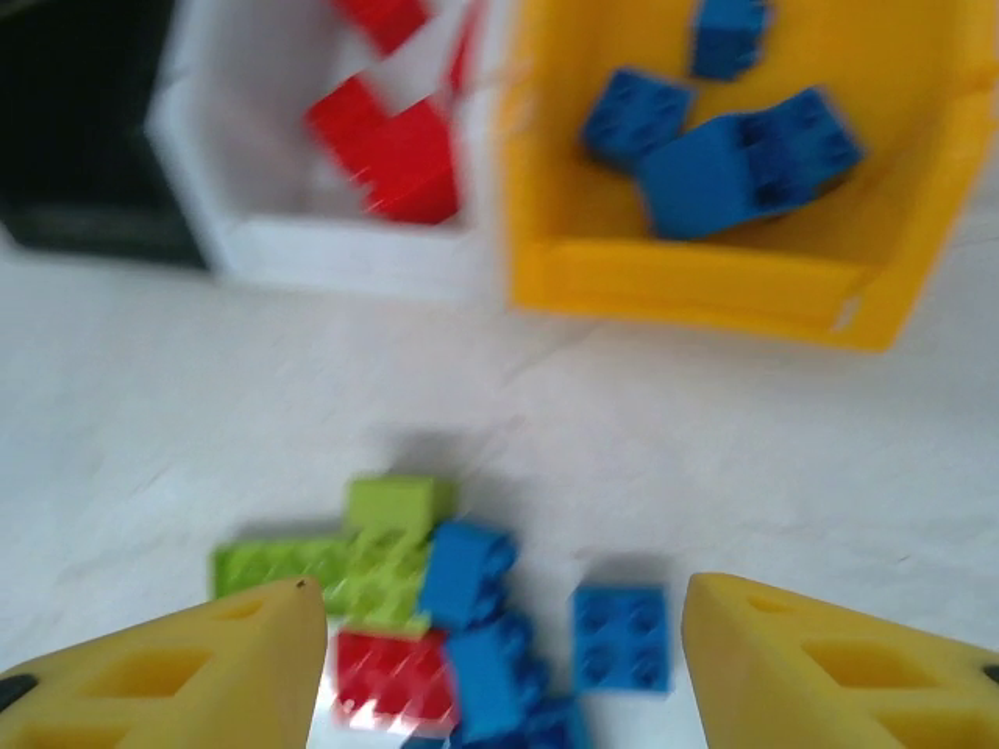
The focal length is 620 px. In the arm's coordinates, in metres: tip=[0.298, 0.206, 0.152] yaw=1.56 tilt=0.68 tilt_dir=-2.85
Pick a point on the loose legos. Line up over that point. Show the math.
Loose legos: pixel (397, 539)
Spot straight below the gripper: (590, 540)
Offset right in the image ≈ -0.066 m
Offset up in the image ≈ 0.001 m
Image right, in the arm's axes = (cos(yaw), sin(yaw)) = (cos(1.56), sin(1.56)) = (0.011, 1.000)
Image up, in the arm's axes = (-sin(yaw), cos(yaw)) = (-1.000, 0.011)
Move = offset right × image right + offset up × image up = -0.066 × (0.011, 1.000) + 0.001 × (-1.000, 0.011) = (-0.002, -0.066) m
New position = tip + move = (0.298, 0.206) + (-0.002, -0.066) = (0.296, 0.140) m
Length of the move = √((-0.002)² + (-0.066)²) = 0.066 m
Already lined up (within 0.02 m)? 0.066 ≥ 0.02, so no
